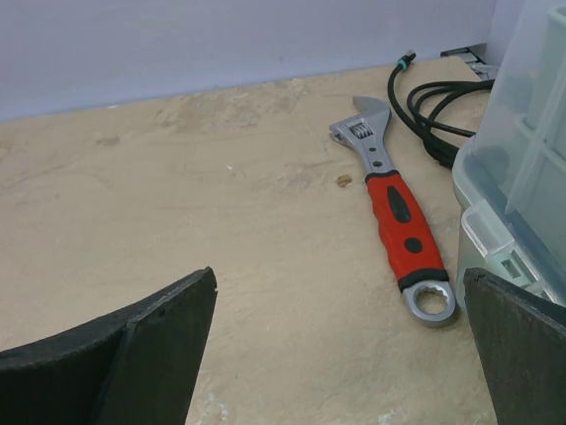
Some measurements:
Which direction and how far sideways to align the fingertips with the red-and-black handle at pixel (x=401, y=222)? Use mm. right: 42 mm
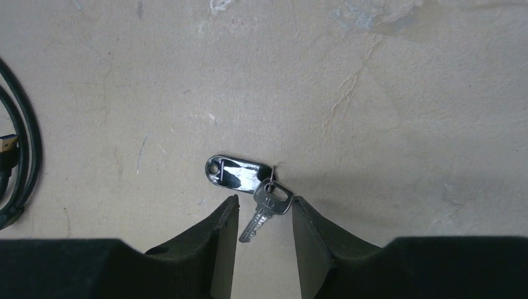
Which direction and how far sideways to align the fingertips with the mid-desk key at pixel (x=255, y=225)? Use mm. left: 7 mm
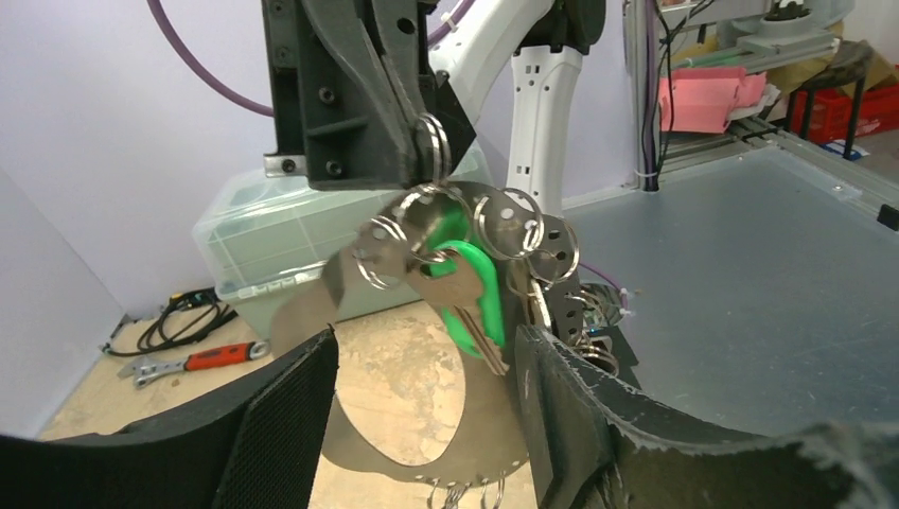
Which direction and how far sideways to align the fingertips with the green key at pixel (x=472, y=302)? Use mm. right: 13 mm
